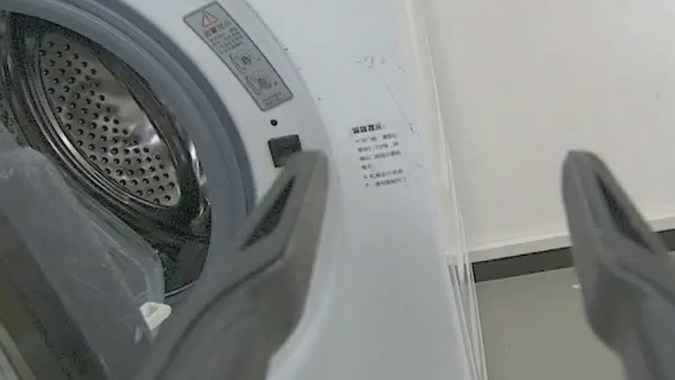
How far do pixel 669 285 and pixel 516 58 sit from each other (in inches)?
33.00

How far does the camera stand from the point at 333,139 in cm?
40.6

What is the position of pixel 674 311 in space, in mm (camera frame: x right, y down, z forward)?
(43, 16, 71)

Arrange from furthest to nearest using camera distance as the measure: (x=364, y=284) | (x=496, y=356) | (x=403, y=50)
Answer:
(x=496, y=356) > (x=364, y=284) > (x=403, y=50)

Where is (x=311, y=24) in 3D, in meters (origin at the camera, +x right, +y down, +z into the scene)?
(-0.017, -0.105, 0.376)

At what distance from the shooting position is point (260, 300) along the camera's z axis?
0.084m

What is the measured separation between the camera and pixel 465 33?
0.850 m

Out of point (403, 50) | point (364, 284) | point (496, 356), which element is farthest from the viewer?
point (496, 356)

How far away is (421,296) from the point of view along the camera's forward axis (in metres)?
0.452

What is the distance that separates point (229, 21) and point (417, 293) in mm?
237

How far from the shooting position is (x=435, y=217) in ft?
1.386

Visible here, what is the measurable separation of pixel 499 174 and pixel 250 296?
896mm

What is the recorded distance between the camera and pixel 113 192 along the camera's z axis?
890 millimetres

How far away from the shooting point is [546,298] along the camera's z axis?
3.093ft

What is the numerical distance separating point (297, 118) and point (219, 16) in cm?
8.5

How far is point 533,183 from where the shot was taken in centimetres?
93.5

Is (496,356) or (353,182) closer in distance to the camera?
(353,182)

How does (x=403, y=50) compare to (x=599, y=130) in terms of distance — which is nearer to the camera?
(x=403, y=50)

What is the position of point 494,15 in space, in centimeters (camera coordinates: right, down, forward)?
(22.9, -25.8, 83.3)

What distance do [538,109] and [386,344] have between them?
54.6 cm

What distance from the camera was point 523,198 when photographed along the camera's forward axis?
3.111 ft

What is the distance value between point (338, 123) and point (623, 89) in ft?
2.082

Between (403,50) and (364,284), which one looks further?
(364,284)
